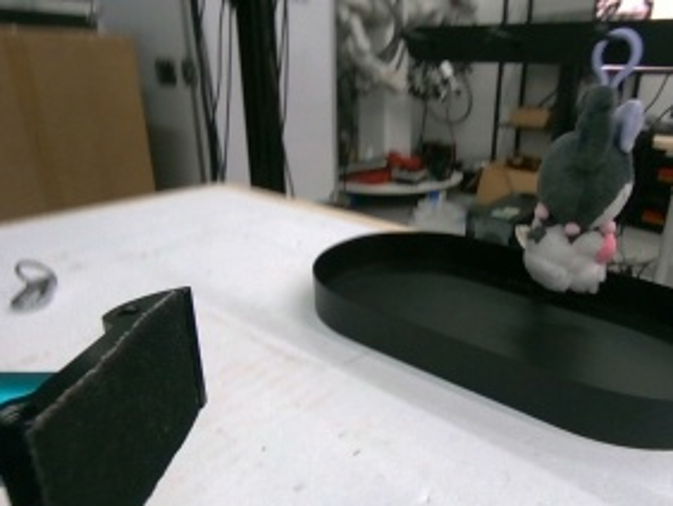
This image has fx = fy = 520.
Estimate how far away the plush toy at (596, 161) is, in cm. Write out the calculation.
Physical size ≈ 5.1 cm
Edge pixels: (549, 150), (630, 169)
Size in pixels = √((630 - 549)² + (169 - 150)²) = 83 px
Depth = focal length · physical size / size in pixels = 520 · 5.1 / 83 = 32.0 cm
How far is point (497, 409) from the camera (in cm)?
27.6
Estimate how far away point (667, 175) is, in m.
2.471
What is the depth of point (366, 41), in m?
2.877
